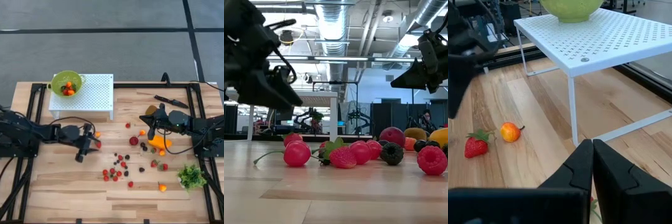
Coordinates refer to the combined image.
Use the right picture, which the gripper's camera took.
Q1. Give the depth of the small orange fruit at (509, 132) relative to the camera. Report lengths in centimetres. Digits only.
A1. 32.5

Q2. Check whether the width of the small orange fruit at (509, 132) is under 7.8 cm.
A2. Yes.

